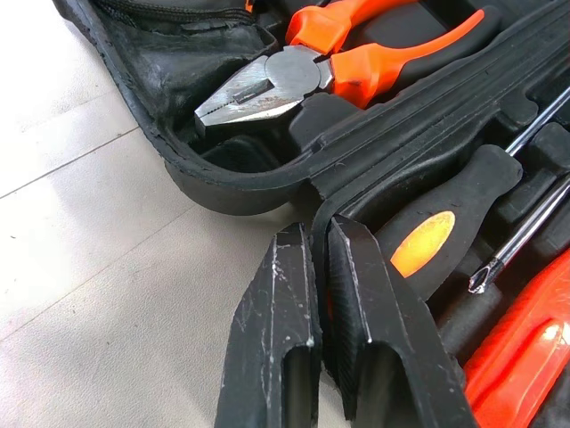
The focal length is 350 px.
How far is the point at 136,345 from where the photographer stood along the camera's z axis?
99 millimetres

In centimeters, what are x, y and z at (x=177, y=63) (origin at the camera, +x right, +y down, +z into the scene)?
(-3.5, -4.9, 11.3)

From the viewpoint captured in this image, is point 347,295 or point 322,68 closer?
point 347,295

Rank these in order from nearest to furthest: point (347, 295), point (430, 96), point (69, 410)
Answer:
1. point (347, 295)
2. point (69, 410)
3. point (430, 96)

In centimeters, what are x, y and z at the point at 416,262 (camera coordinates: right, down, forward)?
(3.5, 1.3, 9.4)

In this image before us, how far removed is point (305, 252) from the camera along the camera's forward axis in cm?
7.9

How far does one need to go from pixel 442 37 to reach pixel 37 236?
6.15 inches

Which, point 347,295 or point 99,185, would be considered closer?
point 347,295

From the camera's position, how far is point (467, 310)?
105 mm

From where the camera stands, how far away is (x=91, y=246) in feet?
0.356

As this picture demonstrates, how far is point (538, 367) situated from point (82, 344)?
123 mm

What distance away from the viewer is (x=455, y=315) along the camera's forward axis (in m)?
0.105

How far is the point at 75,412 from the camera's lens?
8.9 cm

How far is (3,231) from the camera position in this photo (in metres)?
0.106

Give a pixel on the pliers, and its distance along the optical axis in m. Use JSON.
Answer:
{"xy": [338, 67], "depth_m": 0.119}

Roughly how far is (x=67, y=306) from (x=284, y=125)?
0.084 meters

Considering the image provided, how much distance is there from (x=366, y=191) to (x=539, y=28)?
0.110 metres

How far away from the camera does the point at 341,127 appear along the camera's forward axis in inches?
4.02
